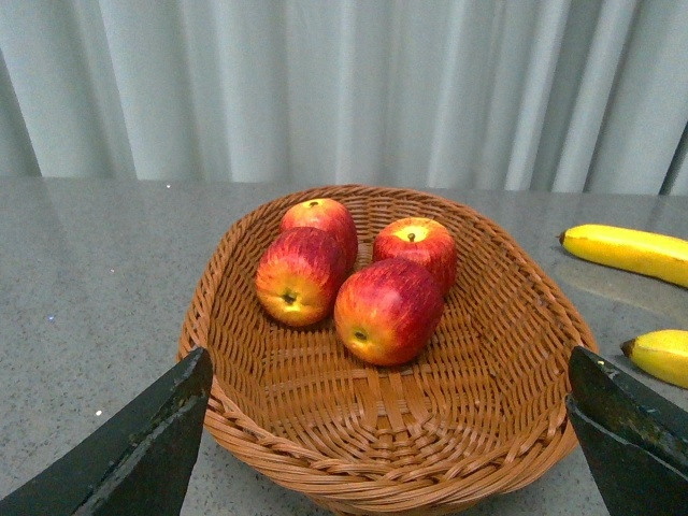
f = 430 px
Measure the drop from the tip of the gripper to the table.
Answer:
roughly 151 millimetres
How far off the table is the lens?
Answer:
roughly 220 millimetres
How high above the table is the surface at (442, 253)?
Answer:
roughly 67 millimetres
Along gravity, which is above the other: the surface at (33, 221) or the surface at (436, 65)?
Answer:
the surface at (436, 65)
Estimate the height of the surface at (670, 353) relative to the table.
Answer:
roughly 24 millimetres
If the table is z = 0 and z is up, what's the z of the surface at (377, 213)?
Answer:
roughly 46 millimetres
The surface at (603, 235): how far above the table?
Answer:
roughly 32 millimetres
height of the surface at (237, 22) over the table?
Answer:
roughly 217 millimetres
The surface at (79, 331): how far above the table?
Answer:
roughly 0 millimetres
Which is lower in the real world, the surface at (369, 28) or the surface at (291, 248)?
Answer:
the surface at (291, 248)
